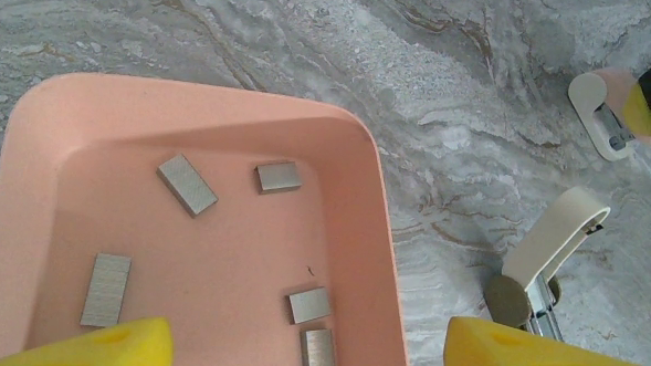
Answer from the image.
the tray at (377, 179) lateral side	right
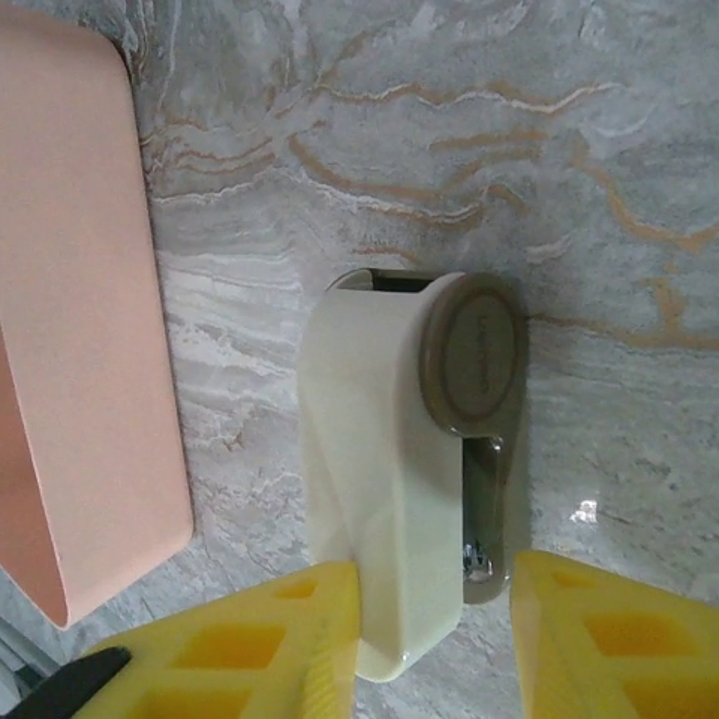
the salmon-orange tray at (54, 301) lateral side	left
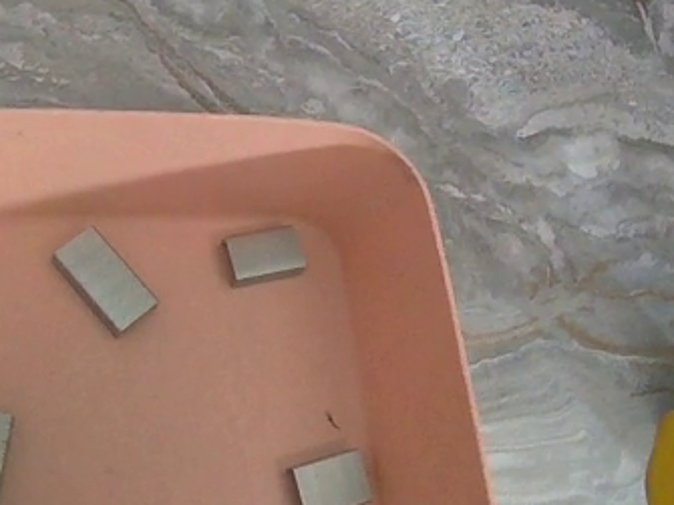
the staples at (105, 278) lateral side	left
